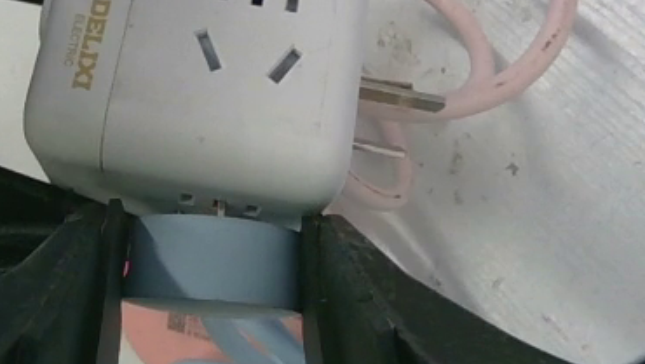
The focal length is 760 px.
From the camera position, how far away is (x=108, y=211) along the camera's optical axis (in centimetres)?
13.4

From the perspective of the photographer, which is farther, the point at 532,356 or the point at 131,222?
the point at 131,222

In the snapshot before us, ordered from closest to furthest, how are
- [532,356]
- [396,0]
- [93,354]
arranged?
[532,356] < [93,354] < [396,0]

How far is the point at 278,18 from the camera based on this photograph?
0.433ft

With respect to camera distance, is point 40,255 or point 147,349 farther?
point 147,349

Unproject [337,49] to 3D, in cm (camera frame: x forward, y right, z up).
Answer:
(13.3, 0.2, 2.3)

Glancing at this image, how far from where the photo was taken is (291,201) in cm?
13.1

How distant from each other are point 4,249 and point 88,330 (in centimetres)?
6.2

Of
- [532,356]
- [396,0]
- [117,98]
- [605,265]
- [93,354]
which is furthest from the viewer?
[396,0]

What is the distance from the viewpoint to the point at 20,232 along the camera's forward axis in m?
0.14

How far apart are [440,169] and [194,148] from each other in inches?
7.13

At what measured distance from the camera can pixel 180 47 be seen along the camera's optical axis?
0.13 meters

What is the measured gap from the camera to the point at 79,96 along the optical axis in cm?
12.4

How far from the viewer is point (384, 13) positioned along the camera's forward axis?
30.6cm

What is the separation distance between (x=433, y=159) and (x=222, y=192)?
175mm

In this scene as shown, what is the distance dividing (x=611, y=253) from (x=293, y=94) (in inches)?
6.96

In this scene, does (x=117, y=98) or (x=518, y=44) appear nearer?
(x=117, y=98)

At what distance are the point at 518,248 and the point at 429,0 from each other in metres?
0.10

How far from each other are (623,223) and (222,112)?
0.18 meters

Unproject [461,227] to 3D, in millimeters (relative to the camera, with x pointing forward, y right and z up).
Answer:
(291, 50, -16)

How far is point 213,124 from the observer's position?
12.7 cm

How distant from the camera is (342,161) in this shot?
13.1 centimetres

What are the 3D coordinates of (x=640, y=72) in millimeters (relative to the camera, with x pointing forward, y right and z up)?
(267, 106, 38)
